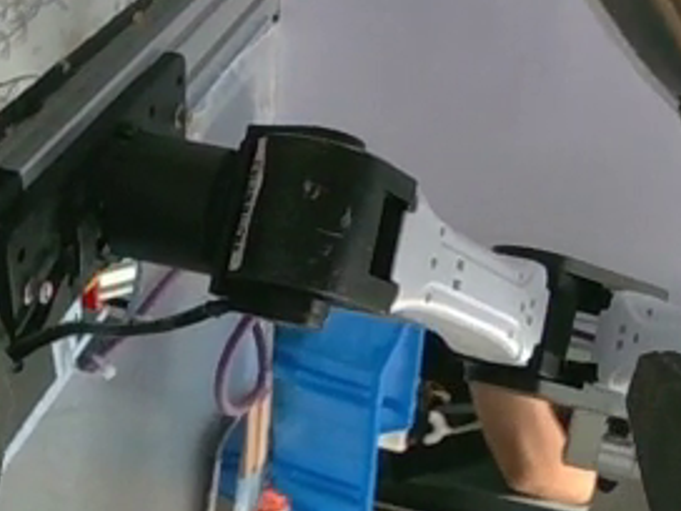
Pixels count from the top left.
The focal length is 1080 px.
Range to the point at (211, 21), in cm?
It's about 64.9 cm away.

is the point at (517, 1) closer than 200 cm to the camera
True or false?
True.

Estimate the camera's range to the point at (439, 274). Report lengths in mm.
About 543 mm.

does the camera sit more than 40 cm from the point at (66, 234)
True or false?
True.

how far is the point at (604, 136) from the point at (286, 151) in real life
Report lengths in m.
The distance is about 0.388 m.

